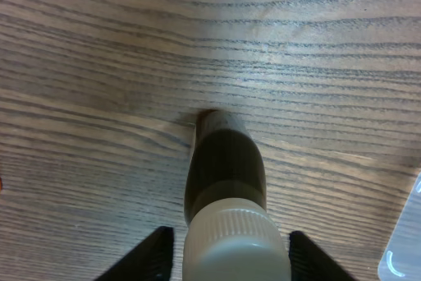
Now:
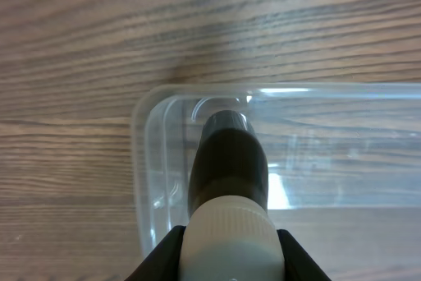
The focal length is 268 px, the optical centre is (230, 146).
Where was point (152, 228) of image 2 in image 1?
hidden
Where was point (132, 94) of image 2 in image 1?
[379, 132]
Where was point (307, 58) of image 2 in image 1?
out of view
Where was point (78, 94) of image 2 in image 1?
[321, 119]
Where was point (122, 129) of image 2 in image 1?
[350, 168]
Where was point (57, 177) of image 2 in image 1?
hidden
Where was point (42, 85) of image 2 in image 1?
[285, 98]
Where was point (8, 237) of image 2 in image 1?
hidden
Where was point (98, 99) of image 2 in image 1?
[341, 129]
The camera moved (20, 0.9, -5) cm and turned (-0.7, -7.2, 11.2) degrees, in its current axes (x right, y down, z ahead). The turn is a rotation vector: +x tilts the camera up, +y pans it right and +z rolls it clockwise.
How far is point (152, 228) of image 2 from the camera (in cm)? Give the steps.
In image 1: hidden, so can't triangulate
Depth by eye ≈ 25.7 cm
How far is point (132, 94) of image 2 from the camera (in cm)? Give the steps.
In image 1: (379, 132)
Lens distortion: small
Corrected for the turn = (379, 132) rotated by (0.7, 7.2, -11.2) degrees = (420, 93)
Disparity in x = 420 - 132 = 288 px
Pixels from centre = 420 - 230 = 190 px
Depth = (focal length * move right - pixels from centre * move ahead) / disparity = (268 * 20 - 190 * (-5)) / 288 = (5360 - (-950)) / 288 = 6310 / 288 = 21.9 cm
